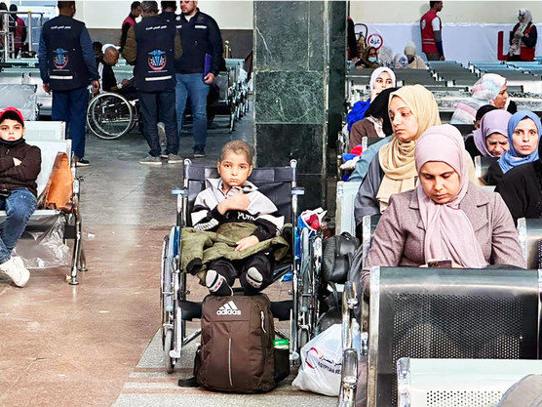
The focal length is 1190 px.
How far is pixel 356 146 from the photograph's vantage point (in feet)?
28.0

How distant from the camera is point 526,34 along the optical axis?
25998mm

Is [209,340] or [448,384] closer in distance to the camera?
[448,384]

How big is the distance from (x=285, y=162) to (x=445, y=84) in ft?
14.4

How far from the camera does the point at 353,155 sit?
7.89m

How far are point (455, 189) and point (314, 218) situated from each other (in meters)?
2.16

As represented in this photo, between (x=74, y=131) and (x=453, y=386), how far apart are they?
1088 cm

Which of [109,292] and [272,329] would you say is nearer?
[272,329]

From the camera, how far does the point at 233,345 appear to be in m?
5.60

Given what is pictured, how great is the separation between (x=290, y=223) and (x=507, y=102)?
430 centimetres

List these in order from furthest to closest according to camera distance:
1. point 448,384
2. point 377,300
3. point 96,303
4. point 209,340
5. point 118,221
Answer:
point 118,221 > point 96,303 > point 209,340 > point 377,300 > point 448,384

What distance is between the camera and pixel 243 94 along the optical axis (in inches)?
752

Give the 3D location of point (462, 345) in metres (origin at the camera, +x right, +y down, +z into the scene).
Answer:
(0.60, 0.45, 3.74)

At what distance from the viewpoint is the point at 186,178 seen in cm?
642

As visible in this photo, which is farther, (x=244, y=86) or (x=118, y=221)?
(x=244, y=86)

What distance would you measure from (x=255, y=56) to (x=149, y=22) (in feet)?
14.1

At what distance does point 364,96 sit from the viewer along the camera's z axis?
38.9 feet

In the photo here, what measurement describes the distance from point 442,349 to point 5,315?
4.02m

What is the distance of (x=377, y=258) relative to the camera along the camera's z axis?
4614 millimetres

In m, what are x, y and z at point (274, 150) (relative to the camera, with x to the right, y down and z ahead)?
(0.03, -0.43, 9.63)

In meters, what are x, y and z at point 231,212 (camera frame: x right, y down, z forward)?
(-0.21, 0.05, 6.29)

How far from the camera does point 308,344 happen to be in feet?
18.6

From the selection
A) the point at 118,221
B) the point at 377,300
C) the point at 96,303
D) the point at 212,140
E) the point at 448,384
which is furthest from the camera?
the point at 212,140
